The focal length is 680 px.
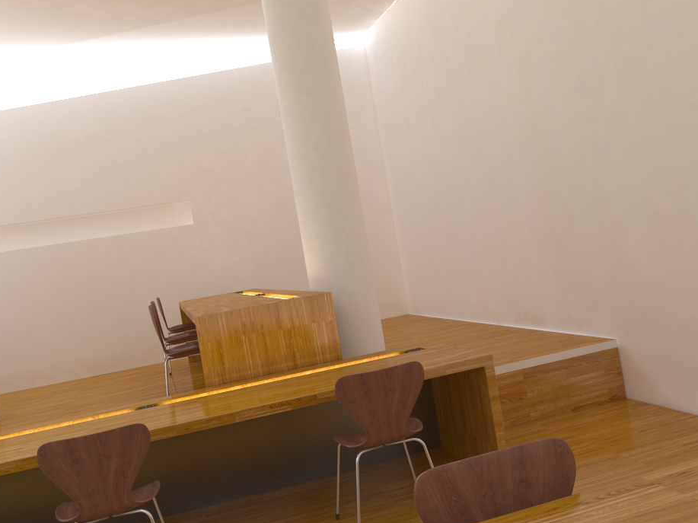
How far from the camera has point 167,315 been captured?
7.06 meters

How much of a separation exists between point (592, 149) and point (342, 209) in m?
1.59

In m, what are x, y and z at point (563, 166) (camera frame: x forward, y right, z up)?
(4.50, 1.43, 0.63)

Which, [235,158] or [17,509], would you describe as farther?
[235,158]

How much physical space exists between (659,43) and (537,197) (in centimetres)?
151

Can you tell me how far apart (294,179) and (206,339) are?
1.28 metres

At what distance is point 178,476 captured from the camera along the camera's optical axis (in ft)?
11.4

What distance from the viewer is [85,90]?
23.0ft

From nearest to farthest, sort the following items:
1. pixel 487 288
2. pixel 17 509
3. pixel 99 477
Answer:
pixel 99 477, pixel 17 509, pixel 487 288

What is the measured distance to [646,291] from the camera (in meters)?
3.93

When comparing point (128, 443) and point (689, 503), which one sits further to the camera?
point (128, 443)

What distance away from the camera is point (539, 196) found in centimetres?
483

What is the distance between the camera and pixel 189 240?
23.4ft

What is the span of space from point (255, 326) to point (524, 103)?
8.45 ft

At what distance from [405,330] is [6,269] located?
3.98 m

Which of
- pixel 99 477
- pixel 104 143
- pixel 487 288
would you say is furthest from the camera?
pixel 104 143

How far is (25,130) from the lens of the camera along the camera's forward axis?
6740 millimetres

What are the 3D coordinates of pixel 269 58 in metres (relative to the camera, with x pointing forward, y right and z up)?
(7.56, -0.90, 2.27)

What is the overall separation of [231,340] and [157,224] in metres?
4.01

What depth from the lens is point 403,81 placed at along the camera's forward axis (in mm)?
6848

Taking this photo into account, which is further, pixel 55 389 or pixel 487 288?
pixel 55 389

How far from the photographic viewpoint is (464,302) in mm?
6307

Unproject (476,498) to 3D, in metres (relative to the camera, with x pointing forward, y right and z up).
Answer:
(1.47, 0.28, -0.52)
